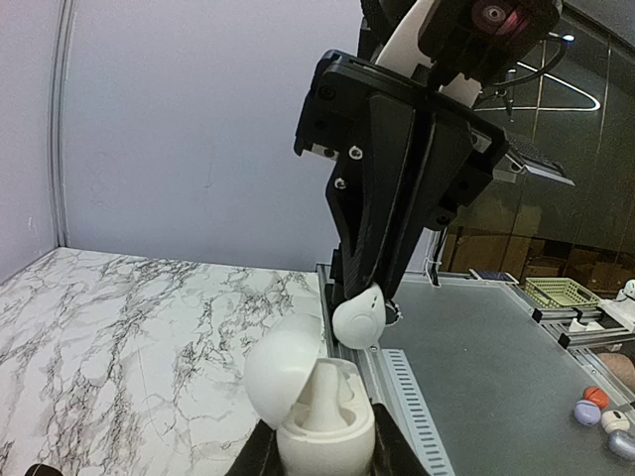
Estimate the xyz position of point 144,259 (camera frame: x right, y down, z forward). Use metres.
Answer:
(-0.426, 0.035, 0.720)

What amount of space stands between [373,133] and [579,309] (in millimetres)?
882

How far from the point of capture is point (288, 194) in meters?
0.765

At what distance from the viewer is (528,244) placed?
8.869ft

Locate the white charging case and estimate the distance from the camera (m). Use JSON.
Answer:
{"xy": [327, 431], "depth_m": 0.065}

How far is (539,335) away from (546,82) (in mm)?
2654

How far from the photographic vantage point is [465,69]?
0.103 m

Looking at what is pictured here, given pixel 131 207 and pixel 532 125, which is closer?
pixel 131 207

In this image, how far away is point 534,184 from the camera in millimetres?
2505

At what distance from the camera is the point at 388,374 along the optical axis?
47.1 cm

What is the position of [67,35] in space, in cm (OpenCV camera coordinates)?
(-66.1, -54.2, 57.2)

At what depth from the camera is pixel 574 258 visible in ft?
9.175

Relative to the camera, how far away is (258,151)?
0.727 m

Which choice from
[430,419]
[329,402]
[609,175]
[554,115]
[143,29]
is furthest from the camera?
[609,175]

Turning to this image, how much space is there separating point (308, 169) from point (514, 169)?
1.698 ft

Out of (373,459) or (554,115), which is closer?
(373,459)

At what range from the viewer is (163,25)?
1.987 feet

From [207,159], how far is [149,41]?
335mm
